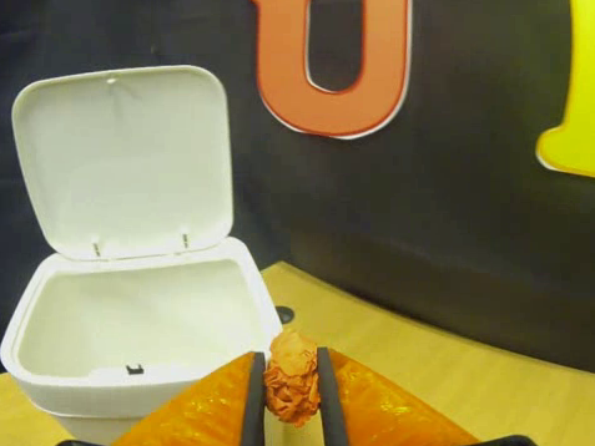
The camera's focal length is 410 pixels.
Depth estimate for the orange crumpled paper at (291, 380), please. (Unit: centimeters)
Approx. 12.8 cm.

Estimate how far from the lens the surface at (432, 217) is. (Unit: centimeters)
Approx. 49.0 cm.

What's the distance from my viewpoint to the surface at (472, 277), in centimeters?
Approx. 49.0 cm.

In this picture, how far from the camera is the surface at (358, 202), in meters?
Approx. 0.563 m.

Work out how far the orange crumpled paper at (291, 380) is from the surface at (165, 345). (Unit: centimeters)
Approx. 32.5 cm.

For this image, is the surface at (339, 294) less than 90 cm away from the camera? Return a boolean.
True

